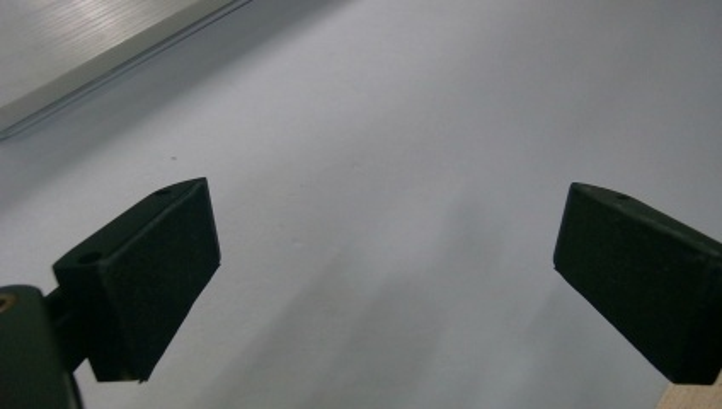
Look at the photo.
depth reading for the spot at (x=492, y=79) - 18.7 centimeters
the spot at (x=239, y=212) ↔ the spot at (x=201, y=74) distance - 9.2 centimeters
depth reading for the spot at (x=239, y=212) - 15.3 centimeters
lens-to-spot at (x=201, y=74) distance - 19.6 centimeters
